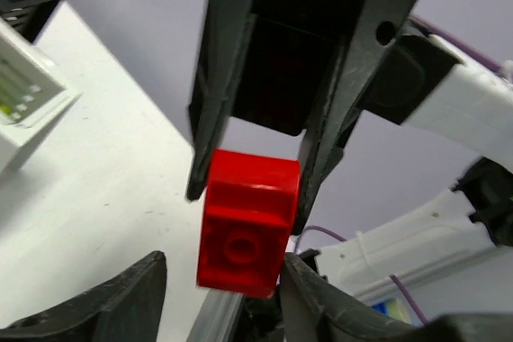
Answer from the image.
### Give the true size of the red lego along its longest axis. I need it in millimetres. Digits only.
56

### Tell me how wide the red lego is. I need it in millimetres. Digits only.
31

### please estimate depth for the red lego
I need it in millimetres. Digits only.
123

